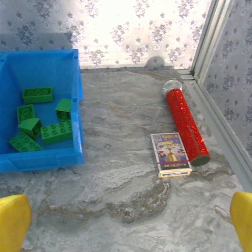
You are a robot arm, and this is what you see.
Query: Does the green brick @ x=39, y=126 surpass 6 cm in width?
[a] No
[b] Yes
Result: [a]
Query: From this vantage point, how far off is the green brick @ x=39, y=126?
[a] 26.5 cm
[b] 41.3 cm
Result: [b]
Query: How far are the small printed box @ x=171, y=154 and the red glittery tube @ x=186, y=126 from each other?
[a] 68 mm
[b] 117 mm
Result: [a]
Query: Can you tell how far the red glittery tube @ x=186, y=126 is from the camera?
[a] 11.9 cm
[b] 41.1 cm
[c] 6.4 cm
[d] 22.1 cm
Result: [b]
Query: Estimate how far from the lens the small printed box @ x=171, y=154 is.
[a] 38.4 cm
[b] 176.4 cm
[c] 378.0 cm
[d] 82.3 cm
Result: [a]
